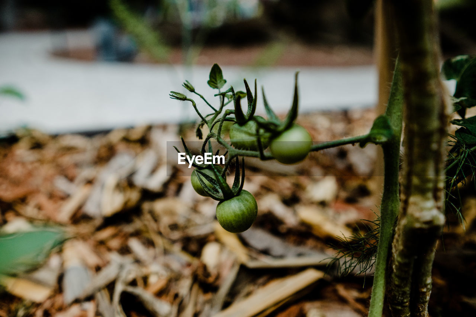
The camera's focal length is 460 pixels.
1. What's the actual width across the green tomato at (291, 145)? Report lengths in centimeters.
I'd say 2.0 centimetres.
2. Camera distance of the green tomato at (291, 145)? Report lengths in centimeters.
The camera is 21.7 centimetres from the green tomato at (291, 145).
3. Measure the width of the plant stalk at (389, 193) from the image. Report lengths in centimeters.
Just about 0.9 centimetres.
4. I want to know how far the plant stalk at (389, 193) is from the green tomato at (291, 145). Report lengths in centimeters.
I'd say 7.5 centimetres.
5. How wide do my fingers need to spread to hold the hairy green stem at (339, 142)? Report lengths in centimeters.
Around 0.3 centimetres, I'd say.
